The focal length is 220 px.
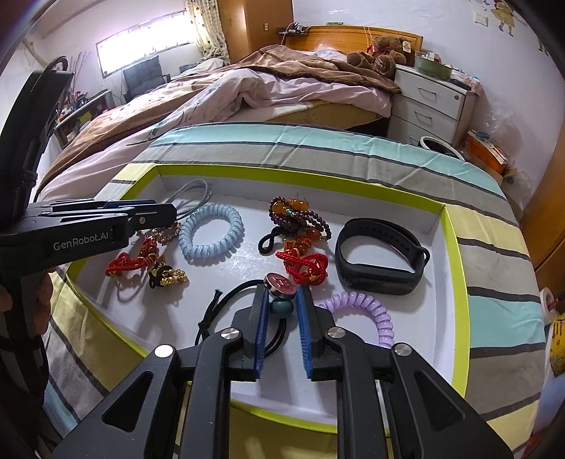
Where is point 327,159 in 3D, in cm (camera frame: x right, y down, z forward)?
(5.2, -8.7, 22.8)

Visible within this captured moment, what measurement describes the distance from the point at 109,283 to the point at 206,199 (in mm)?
120

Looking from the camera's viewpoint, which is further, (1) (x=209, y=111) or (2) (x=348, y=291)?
(1) (x=209, y=111)

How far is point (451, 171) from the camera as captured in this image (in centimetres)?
20.7

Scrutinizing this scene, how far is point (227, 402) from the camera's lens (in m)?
0.050

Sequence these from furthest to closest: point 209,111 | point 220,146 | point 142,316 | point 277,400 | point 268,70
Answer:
1. point 268,70
2. point 209,111
3. point 220,146
4. point 142,316
5. point 277,400

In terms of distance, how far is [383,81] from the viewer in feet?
2.661

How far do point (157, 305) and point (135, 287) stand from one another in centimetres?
3.1

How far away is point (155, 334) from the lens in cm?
11.7

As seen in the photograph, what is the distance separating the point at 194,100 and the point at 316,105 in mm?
470

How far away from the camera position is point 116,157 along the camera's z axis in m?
0.447

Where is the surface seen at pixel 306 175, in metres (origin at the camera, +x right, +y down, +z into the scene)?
(0.020, -0.047, 0.161)

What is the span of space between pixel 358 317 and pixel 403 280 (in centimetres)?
3.5

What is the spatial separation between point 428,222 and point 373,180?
77 mm

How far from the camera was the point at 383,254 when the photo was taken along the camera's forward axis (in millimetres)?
144

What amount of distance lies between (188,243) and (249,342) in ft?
0.352

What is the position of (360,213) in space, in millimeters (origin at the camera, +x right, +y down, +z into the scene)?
(62, -18, 162)

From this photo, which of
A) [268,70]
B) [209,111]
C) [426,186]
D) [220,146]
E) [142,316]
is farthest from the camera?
[268,70]

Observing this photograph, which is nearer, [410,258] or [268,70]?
[410,258]

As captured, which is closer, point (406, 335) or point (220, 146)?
point (406, 335)

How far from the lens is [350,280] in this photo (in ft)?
0.404

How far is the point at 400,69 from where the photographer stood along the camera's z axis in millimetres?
712

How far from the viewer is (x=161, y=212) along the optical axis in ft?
0.490
